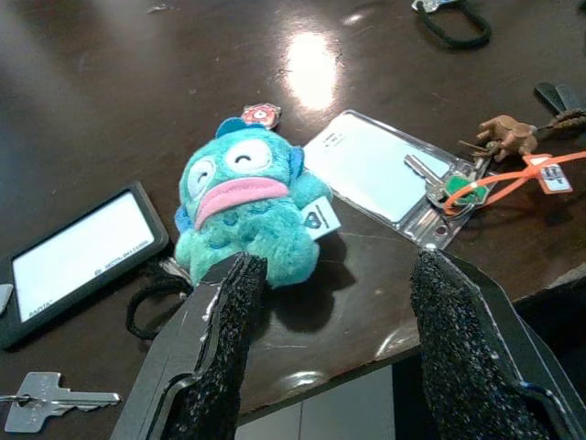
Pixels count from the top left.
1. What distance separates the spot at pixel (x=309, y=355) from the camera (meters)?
~0.179 m
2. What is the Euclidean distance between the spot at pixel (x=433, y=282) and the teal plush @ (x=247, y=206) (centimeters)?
~10.1 cm
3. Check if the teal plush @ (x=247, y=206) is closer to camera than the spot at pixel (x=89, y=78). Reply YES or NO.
YES
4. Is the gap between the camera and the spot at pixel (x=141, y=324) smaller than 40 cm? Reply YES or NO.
YES
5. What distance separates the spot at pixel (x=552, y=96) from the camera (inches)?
~9.1 in
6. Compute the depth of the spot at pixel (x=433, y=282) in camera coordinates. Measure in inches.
~3.7 in
